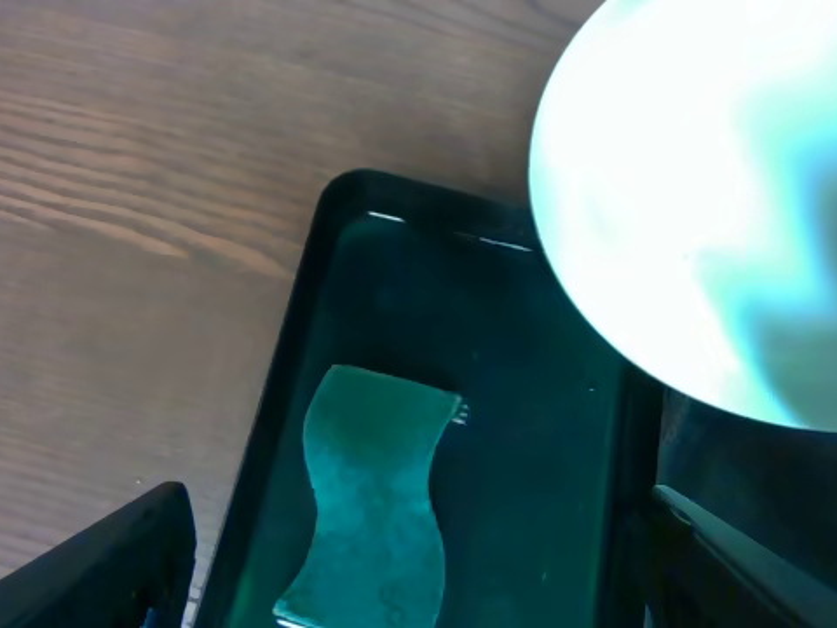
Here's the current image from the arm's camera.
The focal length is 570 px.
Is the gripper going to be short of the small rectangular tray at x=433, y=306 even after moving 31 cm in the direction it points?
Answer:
no
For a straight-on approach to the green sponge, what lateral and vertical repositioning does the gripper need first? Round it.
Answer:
2 cm to the left, 14 cm down
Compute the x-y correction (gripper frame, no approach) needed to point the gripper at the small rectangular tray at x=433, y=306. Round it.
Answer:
1 cm to the right, 6 cm down
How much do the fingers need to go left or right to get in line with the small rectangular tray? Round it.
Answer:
1 cm to the right
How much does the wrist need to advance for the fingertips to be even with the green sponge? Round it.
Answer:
roughly 10 cm
